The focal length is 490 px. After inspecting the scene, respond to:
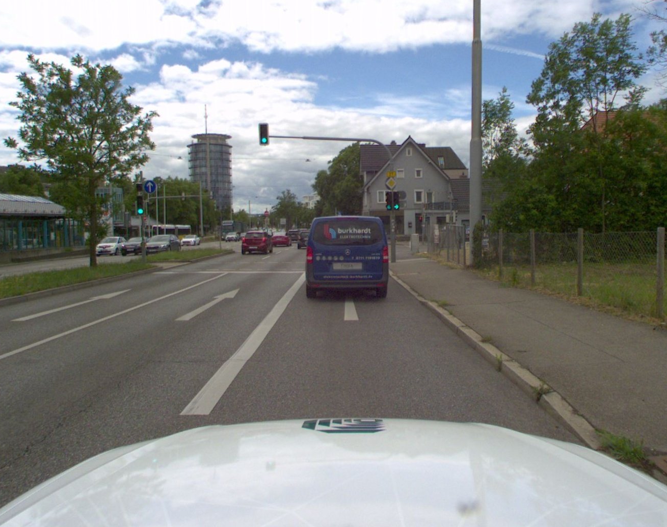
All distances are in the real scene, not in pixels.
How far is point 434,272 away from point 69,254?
32.0 m

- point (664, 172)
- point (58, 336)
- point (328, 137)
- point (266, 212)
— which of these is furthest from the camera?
point (266, 212)

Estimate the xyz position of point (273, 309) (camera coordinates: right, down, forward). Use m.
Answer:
(-1.16, 0.87, 9.68)

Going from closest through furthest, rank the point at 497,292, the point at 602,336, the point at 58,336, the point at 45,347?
the point at 602,336 < the point at 45,347 < the point at 58,336 < the point at 497,292

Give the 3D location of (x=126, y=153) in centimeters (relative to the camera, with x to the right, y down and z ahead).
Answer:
(-735, -388, 1734)

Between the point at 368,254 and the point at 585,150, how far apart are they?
9.94 metres

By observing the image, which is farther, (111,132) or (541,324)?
(111,132)

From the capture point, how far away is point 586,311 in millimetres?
7968

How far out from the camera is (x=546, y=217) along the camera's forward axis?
15.3 metres

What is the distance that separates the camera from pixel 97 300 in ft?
37.6

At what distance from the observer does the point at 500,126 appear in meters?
15.3

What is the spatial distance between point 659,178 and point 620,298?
9.09 metres

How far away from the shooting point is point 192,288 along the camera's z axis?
13871 millimetres

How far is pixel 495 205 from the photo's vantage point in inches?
615

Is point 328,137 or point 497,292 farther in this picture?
point 328,137

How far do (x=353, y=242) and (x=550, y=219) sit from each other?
26.3ft

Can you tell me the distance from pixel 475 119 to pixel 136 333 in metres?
12.3

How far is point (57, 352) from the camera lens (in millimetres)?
6552

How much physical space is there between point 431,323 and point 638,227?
10.6 m

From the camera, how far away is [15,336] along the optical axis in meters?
7.62

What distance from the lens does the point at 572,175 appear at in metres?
15.0

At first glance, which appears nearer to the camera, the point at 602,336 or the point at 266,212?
the point at 602,336

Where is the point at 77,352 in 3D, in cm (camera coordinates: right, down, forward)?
(-329, 112, 646)
